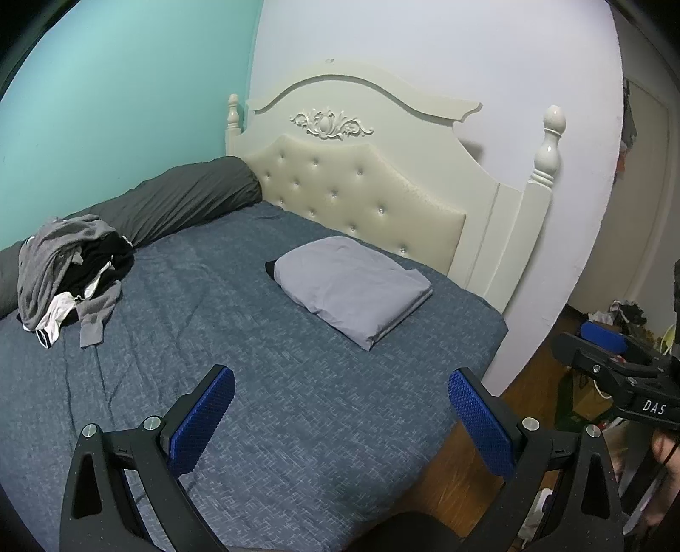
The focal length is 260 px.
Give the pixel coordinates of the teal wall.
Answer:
(128, 84)

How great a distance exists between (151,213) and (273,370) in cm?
82.9

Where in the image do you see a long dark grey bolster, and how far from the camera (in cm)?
(177, 198), 87.2 cm

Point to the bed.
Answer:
(297, 403)

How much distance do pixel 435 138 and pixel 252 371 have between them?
709 mm

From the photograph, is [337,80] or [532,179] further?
[337,80]

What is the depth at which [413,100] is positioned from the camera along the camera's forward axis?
55.5 cm

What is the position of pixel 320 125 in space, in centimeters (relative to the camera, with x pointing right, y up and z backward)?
(-7.2, 57.5, -79.6)

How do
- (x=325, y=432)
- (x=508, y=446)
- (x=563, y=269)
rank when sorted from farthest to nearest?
1. (x=563, y=269)
2. (x=325, y=432)
3. (x=508, y=446)

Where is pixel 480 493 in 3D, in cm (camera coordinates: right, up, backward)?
(59.5, -86.5, -75.5)

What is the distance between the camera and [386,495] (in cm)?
29.9

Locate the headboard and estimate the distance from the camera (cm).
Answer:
[361, 187], 79.2 cm

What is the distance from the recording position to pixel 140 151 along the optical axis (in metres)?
0.862

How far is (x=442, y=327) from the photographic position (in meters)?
0.592

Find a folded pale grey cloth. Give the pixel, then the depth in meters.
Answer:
(353, 288), 0.604 meters

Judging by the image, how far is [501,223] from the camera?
1.874ft

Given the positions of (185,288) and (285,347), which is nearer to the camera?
(285,347)

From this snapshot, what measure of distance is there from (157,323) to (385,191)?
72.8cm

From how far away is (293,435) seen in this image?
373 mm

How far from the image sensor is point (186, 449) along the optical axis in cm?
6.5

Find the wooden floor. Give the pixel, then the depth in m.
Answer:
(527, 382), 1.170 m

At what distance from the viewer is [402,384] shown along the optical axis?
46.9 cm

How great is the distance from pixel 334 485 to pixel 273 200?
3.600ft
